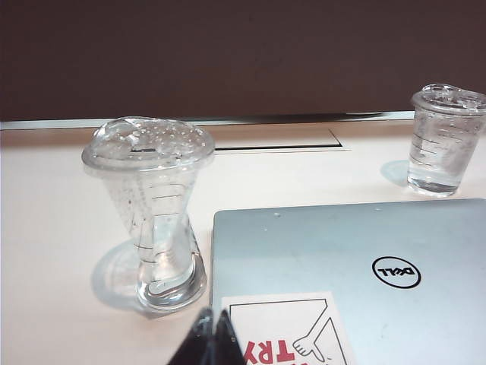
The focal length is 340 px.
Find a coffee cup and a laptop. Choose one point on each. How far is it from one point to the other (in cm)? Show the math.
Coffee cup: at (152, 212), depth: about 24.2 cm
Laptop: at (358, 267), depth: about 31.6 cm
Gap in the image plane: about 17.7 cm
Depth gap = 31.6 - 24.2 = 7.4 cm
Straight-line distance = sqrt(gap in the image plane^2 + depth gap^2) = sqrt(17.7^2 + 7.4^2) = 19.2 cm
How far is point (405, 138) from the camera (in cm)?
65.5
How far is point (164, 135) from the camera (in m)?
0.251
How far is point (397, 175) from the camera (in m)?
0.522
